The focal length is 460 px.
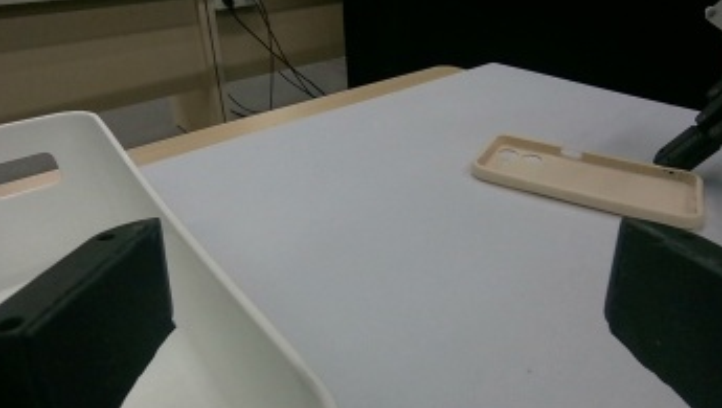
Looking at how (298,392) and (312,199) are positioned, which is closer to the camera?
(298,392)

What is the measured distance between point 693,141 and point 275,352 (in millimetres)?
393

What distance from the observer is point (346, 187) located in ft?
1.24

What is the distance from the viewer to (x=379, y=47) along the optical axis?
1406mm

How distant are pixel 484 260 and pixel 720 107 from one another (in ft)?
0.78

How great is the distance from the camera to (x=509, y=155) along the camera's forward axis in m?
0.43

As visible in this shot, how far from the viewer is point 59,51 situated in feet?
4.08

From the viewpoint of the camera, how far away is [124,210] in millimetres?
254

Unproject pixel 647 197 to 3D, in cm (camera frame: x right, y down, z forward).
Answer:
(22.7, -0.5, 36.2)

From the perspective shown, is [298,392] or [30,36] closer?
[298,392]

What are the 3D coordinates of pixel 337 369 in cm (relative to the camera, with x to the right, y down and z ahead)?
(-1.2, 8.2, 22.6)

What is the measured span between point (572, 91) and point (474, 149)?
0.23 meters

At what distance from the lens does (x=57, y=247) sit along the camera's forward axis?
0.28m

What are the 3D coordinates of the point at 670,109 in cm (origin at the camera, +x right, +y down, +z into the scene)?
(35.5, -10.8, 52.4)

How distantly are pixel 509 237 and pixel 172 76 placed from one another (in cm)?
142.8

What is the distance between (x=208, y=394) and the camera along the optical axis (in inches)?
8.45

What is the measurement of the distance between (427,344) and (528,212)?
0.15 metres

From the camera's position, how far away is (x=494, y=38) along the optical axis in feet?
3.80

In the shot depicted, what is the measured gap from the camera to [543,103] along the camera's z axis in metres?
0.54

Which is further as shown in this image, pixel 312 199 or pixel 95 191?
pixel 312 199

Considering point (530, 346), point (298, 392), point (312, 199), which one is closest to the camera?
point (298, 392)

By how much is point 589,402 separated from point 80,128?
31.1 centimetres

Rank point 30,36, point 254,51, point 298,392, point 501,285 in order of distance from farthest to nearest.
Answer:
point 254,51, point 30,36, point 501,285, point 298,392
